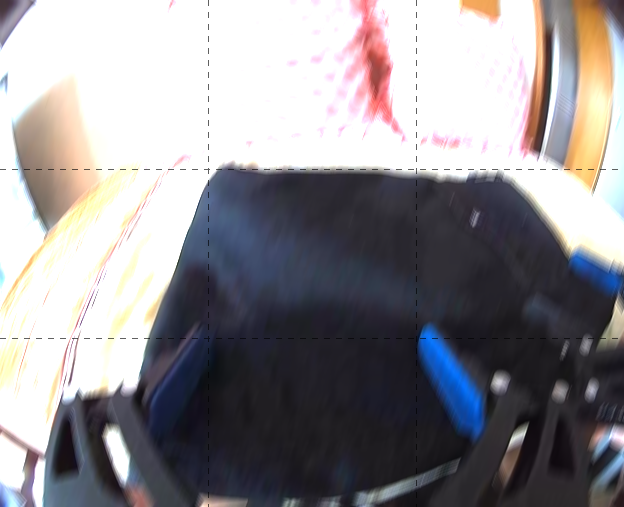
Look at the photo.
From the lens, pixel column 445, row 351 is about 8.3 cm away.
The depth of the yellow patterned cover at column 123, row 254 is 19.7 cm.
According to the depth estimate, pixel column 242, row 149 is 42.8 cm from the camera.
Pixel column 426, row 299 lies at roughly 11.8 cm from the camera.
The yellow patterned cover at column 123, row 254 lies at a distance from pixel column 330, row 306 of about 20.9 cm.
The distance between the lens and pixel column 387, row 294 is 12.3 cm.
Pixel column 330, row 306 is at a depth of 12.2 cm.
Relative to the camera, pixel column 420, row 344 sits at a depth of 10.3 cm.
